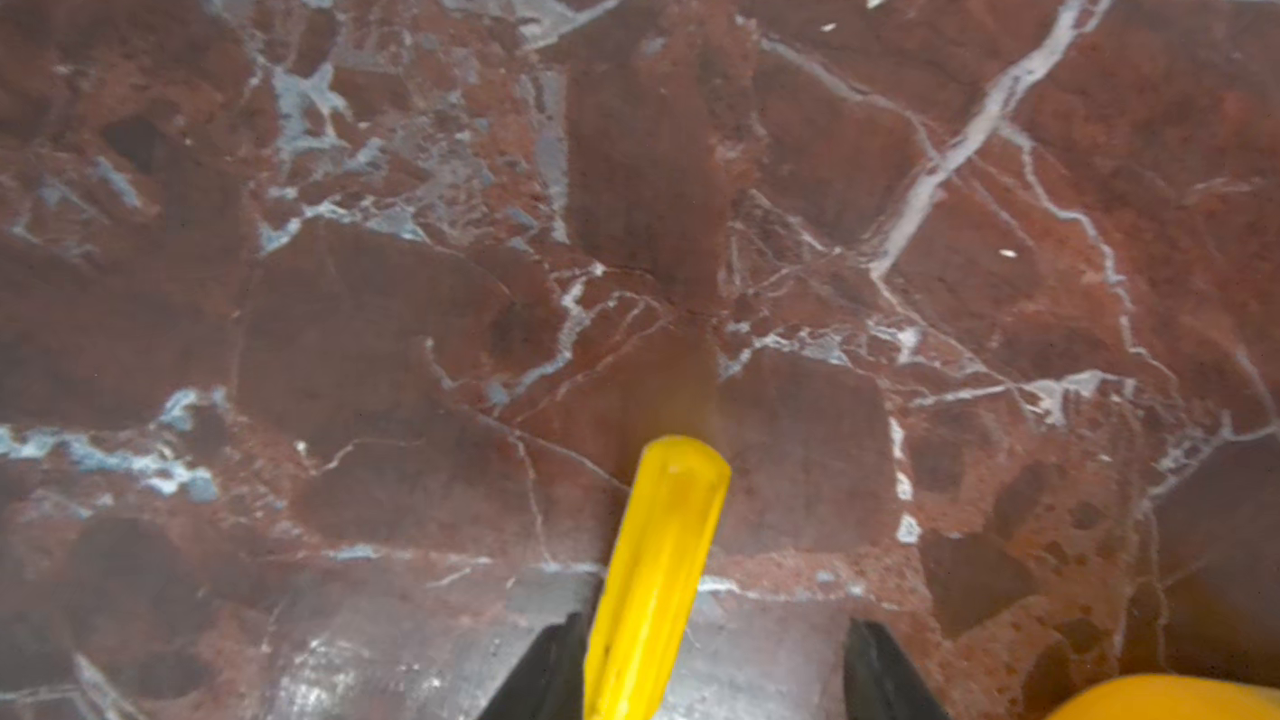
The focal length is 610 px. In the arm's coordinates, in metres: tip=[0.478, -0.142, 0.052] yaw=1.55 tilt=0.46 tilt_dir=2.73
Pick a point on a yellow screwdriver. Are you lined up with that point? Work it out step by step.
Yellow screwdriver: at (670, 519)
Going straight down, the gripper lands at: (693, 598)
Error right in the image ≈ -0.004 m
Error up in the image ≈ 0.014 m
Image right, in the arm's axes = (cos(yaw), sin(yaw)) = (cos(1.55), sin(1.55)) = (0.021, 1.000)
Image up, in the arm's axes = (-sin(yaw), cos(yaw)) = (-1.000, 0.021)
Move = error right × image right + error up × image up = -0.004 × (0.021, 1.000) + 0.014 × (-1.000, 0.021) = (-0.014, -0.004) m
New position = tip + move = (0.478, -0.142) + (-0.014, -0.004) = (0.464, -0.146) m
Distance to move = √((-0.014)² + (-0.004)²) = 0.015 m
Lined up (within 0.02 m)? 0.015 < 0.02, so yes
